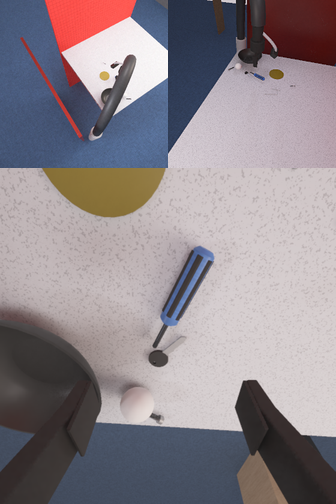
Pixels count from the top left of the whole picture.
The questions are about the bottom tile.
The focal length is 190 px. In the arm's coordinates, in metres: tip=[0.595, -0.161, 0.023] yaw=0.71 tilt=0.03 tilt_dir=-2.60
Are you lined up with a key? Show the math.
Key: pixel (162, 356)
Going straight down, the gripper lands at: (169, 317)
Offset right in the picture ≈ -0.008 m
Offset up in the picture ≈ -0.059 m
Picture right, in the arm's axes = (cos(yaw), sin(yaw)) = (cos(0.71), sin(0.71)) = (0.758, 0.652)
Picture up, in the arm's axes = (-sin(yaw), cos(yaw)) = (-0.652, 0.758)
Move = offset right × picture right + offset up × picture up = -0.008 × (0.758, 0.652) + (-0.059) × (-0.652, 0.758) = (0.032, -0.050) m
Target = tip + move = (0.595, -0.161) + (0.032, -0.050) = (0.627, -0.211) m
Length of the move = √(0.032² + (-0.050)²) = 0.059 m
Lined up (within 0.02 m)? 0.059 ≥ 0.02, so no
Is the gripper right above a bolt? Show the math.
Bolt: pixel (158, 418)
Going straight down, the gripper lands at: (169, 317)
Offset right in the picture ≈ -0.017 m
Offset up in the picture ≈ -0.174 m
Picture right, in the arm's axes = (cos(yaw), sin(yaw)) = (cos(0.71), sin(0.71)) = (0.758, 0.652)
Picture up, in the arm's axes = (-sin(yaw), cos(yaw)) = (-0.652, 0.758)
Move = offset right × picture right + offset up × picture up = -0.017 × (0.758, 0.652) + (-0.174) × (-0.652, 0.758) = (0.101, -0.143) m
Target = tip + move = (0.595, -0.161) + (0.101, -0.143) = (0.696, -0.304) m
Length of the move = √(0.101² + (-0.143)²) = 0.175 m
Lined up (within 0.02 m)? 0.175 ≥ 0.02, so no
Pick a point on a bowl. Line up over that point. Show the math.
Bowl: pixel (36, 375)
Going straight down, the gripper lands at: (169, 317)
Offset right in the picture ≈ -0.169 m
Offset up in the picture ≈ -0.092 m
Picture right, in the arm's axes = (cos(yaw), sin(yaw)) = (cos(0.71), sin(0.71)) = (0.758, 0.652)
Picture up, in the arm's axes = (-sin(yaw), cos(yaw)) = (-0.652, 0.758)
Move = offset right × picture right + offset up × picture up = -0.169 × (0.758, 0.652) + (-0.092) × (-0.652, 0.758) = (-0.068, -0.180) m
Target = tip + move = (0.595, -0.161) + (-0.068, -0.180) = (0.527, -0.341) m
Length of the move = √((-0.068)² + (-0.180)²) = 0.192 m
Lined up before the move (within 0.02 m)? 0.192 ≥ 0.02, so no
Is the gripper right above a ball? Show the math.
Ball: pixel (136, 404)
Going straight down, the gripper lands at: (169, 317)
Offset right in the picture ≈ -0.038 m
Offset up in the picture ≈ -0.107 m
Picture right, in the arm's axes = (cos(yaw), sin(yaw)) = (cos(0.71), sin(0.71)) = (0.758, 0.652)
Picture up, in the arm's axes = (-sin(yaw), cos(yaw)) = (-0.652, 0.758)
Move = offset right × picture right + offset up × picture up = -0.038 × (0.758, 0.652) + (-0.107) × (-0.652, 0.758) = (0.041, -0.106) m
Target = tip + move = (0.595, -0.161) + (0.041, -0.106) = (0.636, -0.267) m
Length of the move = √(0.041² + (-0.106)²) = 0.114 m
Lined up (within 0.02 m)? 0.114 ≥ 0.02, so no
